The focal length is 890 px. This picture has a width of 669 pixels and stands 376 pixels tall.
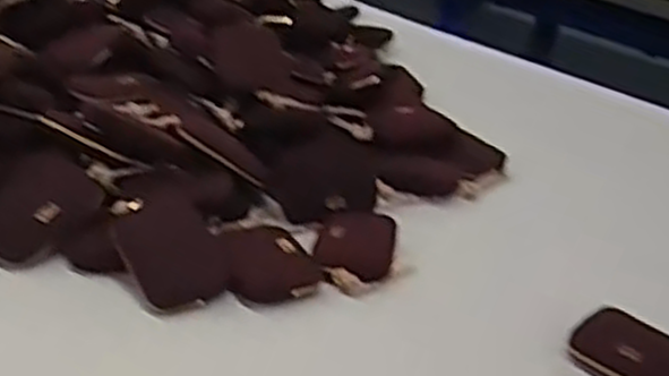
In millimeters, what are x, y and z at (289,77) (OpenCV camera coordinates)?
(-56, -138, 1119)

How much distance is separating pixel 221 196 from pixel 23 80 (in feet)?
0.884

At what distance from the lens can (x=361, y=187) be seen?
100.9cm

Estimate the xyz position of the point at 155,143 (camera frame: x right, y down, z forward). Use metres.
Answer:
(-0.191, -0.047, 0.959)

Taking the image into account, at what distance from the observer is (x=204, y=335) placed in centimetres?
81.5

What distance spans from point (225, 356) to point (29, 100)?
391 mm

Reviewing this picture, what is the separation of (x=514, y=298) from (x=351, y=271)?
0.168 metres

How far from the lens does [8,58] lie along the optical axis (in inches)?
40.22

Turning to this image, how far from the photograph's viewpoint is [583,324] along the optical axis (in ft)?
2.767

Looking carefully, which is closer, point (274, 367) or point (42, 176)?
point (274, 367)

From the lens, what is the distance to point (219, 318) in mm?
827

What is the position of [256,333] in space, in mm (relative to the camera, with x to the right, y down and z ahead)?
(-73, 135, 820)

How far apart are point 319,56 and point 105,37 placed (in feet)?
0.896

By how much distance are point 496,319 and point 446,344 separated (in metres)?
0.069

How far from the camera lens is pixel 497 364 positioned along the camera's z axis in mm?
784

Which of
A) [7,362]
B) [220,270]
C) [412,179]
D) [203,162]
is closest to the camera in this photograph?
[7,362]

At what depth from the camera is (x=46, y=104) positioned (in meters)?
0.984

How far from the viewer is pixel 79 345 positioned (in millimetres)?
790

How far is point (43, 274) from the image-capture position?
0.850m

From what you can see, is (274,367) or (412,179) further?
(412,179)

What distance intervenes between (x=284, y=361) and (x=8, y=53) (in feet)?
1.649

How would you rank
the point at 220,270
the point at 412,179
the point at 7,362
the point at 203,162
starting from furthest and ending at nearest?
the point at 412,179
the point at 203,162
the point at 220,270
the point at 7,362

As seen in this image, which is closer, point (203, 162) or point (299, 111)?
point (203, 162)
